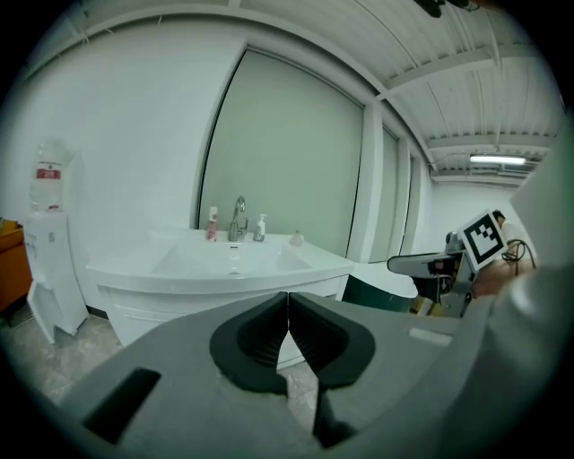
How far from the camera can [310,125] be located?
1063mm

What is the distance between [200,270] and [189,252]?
10.7 centimetres

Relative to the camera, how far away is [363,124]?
1.333 meters

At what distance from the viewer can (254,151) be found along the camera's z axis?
90.7 centimetres

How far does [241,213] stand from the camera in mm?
938

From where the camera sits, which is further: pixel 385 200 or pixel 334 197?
pixel 385 200

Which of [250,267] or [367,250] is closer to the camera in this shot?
[250,267]

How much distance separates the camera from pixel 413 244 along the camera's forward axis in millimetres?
1905

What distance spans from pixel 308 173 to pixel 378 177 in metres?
0.888

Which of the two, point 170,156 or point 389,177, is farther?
point 389,177

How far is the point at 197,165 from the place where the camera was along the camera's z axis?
66.5cm

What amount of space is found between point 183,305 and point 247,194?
78.7 cm

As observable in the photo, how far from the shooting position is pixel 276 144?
38.09 inches

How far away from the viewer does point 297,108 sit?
0.983 metres

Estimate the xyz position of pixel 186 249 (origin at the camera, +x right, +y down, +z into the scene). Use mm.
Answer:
(-511, 109, 589)

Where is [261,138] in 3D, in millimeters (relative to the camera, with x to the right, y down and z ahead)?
(-202, -683, 911)

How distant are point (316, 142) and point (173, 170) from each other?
44.66 inches

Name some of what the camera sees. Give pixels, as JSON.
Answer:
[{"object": "water dispenser", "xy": [49, 269]}]
